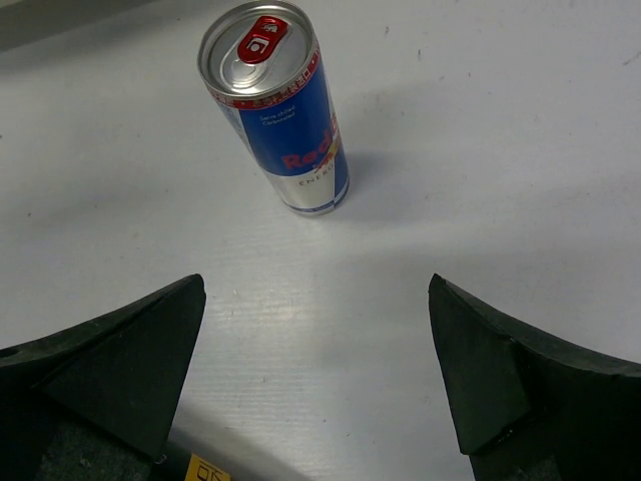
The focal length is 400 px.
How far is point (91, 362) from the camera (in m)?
0.081
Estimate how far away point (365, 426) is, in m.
0.237
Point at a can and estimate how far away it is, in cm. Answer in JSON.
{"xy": [258, 54], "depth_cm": 16.4}
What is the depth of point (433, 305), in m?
0.142
